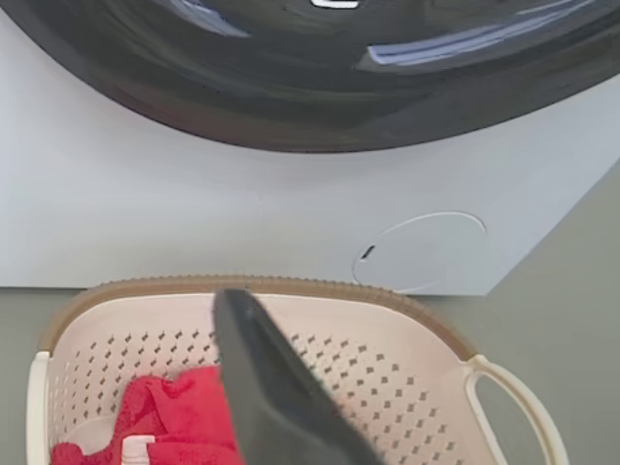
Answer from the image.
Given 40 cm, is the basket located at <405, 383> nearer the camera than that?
nope

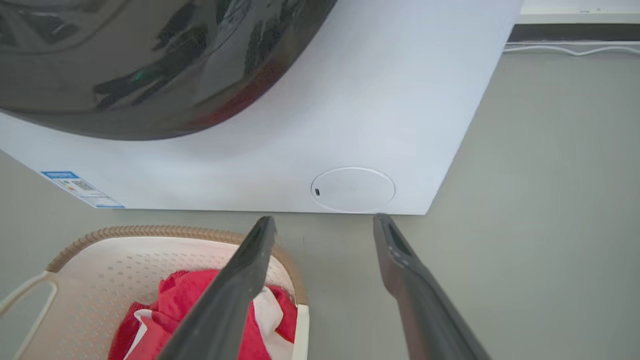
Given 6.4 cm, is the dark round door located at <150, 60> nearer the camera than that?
nope

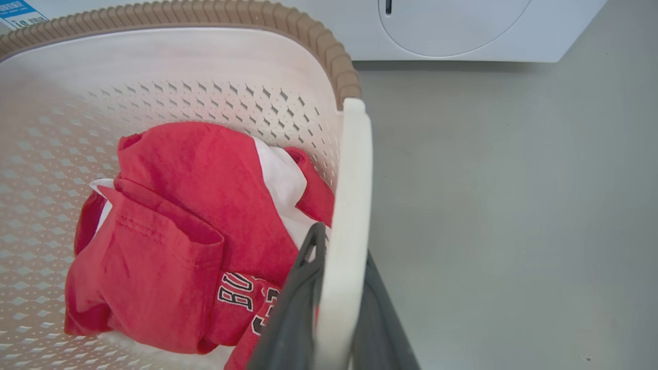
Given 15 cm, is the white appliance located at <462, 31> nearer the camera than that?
nope

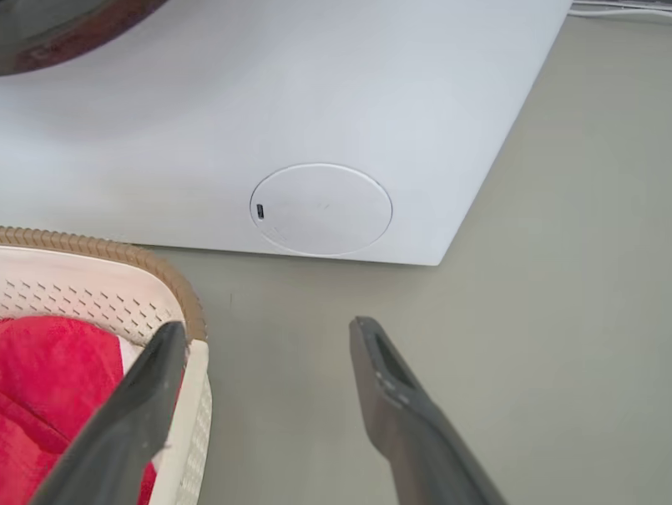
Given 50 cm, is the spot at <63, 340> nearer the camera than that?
yep

